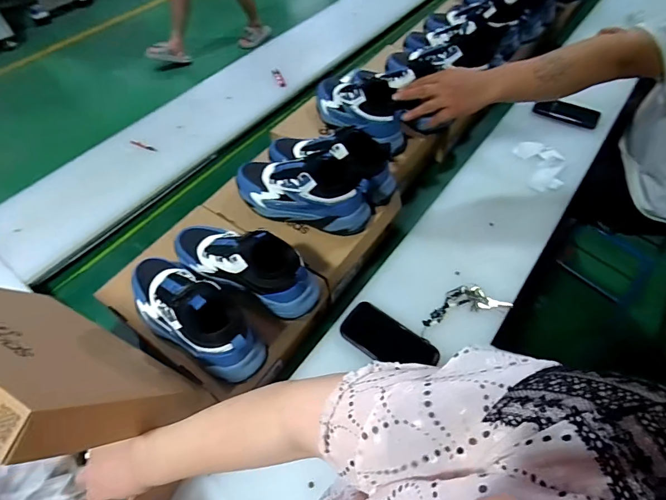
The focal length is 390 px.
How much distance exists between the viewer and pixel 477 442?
0.609 feet

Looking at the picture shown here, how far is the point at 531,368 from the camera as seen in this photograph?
0.20 metres

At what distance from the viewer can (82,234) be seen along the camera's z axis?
86.0 cm

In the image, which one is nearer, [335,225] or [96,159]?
[335,225]

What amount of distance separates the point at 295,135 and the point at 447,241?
432 millimetres

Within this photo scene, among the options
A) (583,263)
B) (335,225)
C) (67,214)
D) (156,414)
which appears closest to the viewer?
(156,414)

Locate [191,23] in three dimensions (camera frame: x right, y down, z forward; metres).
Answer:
(-0.891, -1.419, 2.461)

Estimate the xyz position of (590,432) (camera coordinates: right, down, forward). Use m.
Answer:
(0.095, 0.067, 0.145)

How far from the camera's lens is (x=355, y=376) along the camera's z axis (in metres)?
0.29

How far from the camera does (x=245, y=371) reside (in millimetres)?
555

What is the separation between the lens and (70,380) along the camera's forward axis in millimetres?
454

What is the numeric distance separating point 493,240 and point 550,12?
0.75 m

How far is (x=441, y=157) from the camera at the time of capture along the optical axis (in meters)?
1.00

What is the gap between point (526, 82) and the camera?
0.74m

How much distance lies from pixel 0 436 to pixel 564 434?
365 mm

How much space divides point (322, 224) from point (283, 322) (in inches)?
7.78

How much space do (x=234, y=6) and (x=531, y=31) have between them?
2.01 meters

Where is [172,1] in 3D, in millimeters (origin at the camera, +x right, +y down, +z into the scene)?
(-957, -1480, 2341)

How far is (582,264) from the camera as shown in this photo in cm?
180.1

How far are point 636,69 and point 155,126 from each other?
107.9 cm

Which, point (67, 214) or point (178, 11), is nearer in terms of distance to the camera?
point (67, 214)

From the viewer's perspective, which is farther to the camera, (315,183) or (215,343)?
(315,183)

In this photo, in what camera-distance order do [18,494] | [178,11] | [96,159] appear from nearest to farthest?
[18,494]
[96,159]
[178,11]
